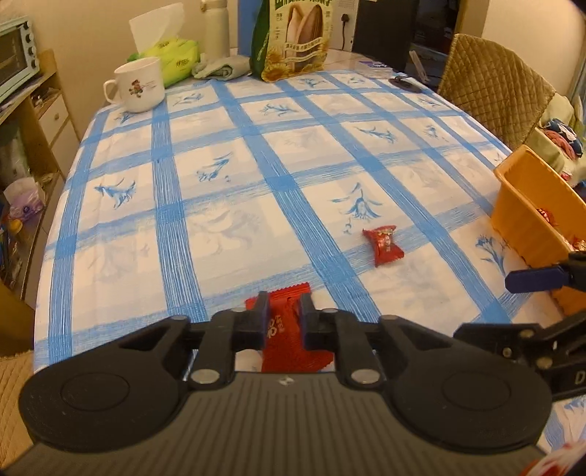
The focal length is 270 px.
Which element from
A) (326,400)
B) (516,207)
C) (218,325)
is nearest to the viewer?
(326,400)

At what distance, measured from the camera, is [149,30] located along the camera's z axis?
1.245 ft

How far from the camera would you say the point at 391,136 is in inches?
14.20

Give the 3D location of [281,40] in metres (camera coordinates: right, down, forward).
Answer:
(-0.007, -0.350, 0.410)

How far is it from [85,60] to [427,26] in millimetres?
4393

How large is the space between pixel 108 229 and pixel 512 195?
406mm

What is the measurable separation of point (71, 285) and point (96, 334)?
0.060 metres

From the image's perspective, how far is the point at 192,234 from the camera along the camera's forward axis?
22.9 centimetres

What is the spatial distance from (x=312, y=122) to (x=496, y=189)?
11.41 inches

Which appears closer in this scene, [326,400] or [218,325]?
[326,400]

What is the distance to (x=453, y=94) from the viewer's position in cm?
79.6

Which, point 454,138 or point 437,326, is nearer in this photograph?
point 437,326

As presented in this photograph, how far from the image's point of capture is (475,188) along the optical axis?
0.986ft

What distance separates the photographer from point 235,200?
0.258 meters

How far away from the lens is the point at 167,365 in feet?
0.214

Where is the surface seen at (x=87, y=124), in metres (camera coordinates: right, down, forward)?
(-0.923, -0.501, 0.954)

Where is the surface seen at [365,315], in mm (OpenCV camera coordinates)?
(58, 62, 188)

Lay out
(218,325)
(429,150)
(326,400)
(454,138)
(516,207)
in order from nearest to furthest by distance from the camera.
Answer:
(326,400), (218,325), (516,207), (429,150), (454,138)

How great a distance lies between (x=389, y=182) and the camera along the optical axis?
11.37 inches

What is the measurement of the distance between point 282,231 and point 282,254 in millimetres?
23

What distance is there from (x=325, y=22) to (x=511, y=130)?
28.14 inches

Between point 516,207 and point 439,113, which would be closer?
point 516,207

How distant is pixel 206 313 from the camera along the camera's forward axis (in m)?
0.184
